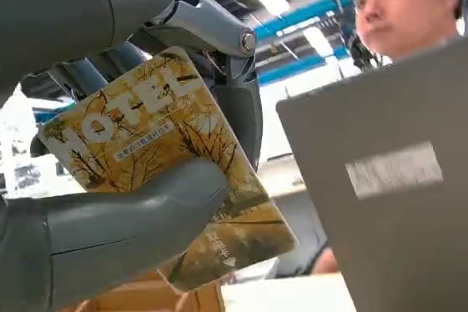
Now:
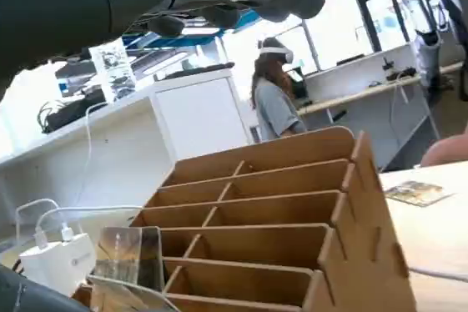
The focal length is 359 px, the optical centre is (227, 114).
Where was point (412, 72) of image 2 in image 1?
hidden
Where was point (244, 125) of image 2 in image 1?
hidden
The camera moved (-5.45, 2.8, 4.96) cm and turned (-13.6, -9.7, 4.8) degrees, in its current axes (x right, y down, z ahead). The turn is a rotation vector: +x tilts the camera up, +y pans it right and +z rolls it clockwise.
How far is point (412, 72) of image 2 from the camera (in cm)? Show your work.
Match in image 1: hidden, so can't triangulate
Estimated depth ≈ 229.4 cm
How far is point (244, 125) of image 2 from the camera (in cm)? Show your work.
Match in image 1: hidden, so can't triangulate
Estimated depth ≈ 69.8 cm
